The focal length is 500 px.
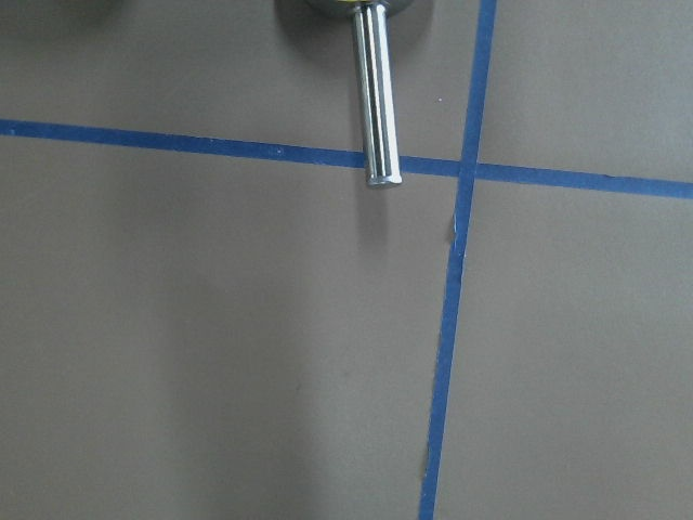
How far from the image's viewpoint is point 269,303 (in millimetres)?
328

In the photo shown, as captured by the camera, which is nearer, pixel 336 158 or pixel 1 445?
pixel 336 158

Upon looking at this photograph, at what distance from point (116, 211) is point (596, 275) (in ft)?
1.026

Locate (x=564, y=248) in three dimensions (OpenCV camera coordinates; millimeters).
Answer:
(140, -6, 323)

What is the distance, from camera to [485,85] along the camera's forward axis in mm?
313

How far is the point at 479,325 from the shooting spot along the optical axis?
1.076 ft

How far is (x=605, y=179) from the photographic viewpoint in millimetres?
318

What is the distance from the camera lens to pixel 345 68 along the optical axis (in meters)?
0.313

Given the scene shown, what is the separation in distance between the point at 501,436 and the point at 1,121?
384 mm

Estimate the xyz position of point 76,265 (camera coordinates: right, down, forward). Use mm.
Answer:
(-177, 5, 327)

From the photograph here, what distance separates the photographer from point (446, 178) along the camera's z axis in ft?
1.047

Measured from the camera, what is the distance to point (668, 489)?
33.7 cm

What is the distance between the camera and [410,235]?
12.71 inches

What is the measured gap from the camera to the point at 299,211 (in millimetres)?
322

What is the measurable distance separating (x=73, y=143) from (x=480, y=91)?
260mm

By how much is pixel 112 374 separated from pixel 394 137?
0.788 feet

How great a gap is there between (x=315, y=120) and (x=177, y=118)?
0.287 ft

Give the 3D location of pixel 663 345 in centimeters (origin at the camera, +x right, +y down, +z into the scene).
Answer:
(20.7, 5.7, 32.8)

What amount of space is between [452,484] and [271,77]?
0.960 ft
